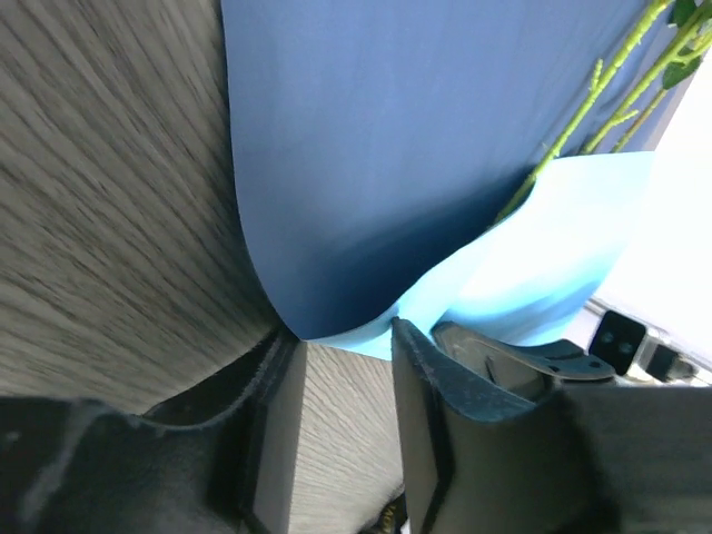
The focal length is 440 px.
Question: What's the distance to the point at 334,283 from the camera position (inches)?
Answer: 6.0 in

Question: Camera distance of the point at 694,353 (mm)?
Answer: 874 mm

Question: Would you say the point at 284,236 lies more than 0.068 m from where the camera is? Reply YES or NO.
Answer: YES

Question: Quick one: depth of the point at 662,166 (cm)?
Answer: 65.1 cm

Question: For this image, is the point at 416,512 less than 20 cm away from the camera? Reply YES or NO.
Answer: YES

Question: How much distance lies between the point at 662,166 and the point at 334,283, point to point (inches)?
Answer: 27.6 in

